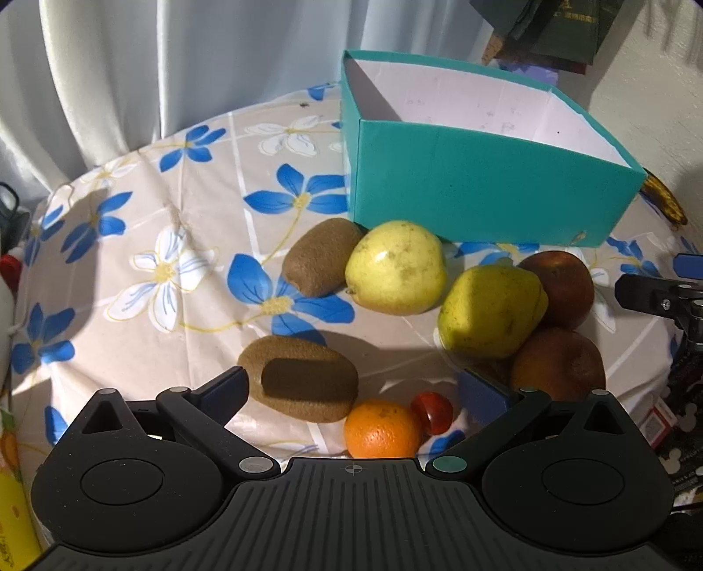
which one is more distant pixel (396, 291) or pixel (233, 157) pixel (233, 157)
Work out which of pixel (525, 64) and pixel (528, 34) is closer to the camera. pixel (528, 34)
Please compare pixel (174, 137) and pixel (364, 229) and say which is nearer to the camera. pixel (364, 229)
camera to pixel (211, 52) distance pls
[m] 0.328 metres
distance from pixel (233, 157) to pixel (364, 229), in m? 0.200 metres
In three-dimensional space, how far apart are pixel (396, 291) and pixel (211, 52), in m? 0.410 metres
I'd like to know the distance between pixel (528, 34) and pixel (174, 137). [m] 0.569 metres
